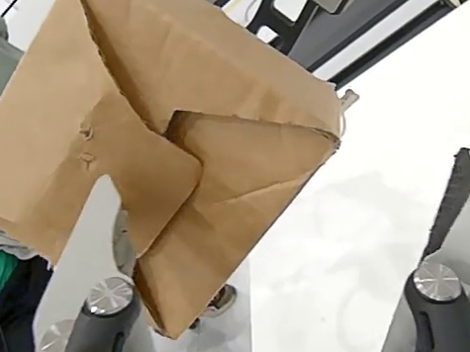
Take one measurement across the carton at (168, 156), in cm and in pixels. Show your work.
True size ≈ 8.0 cm
Edges: (20, 62), (272, 223)
Apparent size = √((272 − 20)² + (223 − 62)²) = 299 px
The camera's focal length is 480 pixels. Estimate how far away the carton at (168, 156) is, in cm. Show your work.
Distance = focal length × true size ÷ apparent size = 480 × 8.0 ÷ 299 = 12.8 cm
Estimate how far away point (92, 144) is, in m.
0.124
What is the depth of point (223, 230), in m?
0.127
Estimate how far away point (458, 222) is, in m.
0.095
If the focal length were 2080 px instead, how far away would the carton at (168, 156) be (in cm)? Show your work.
Distance = focal length × true size ÷ apparent size = 2080 × 8.0 ÷ 299 = 55.7 cm
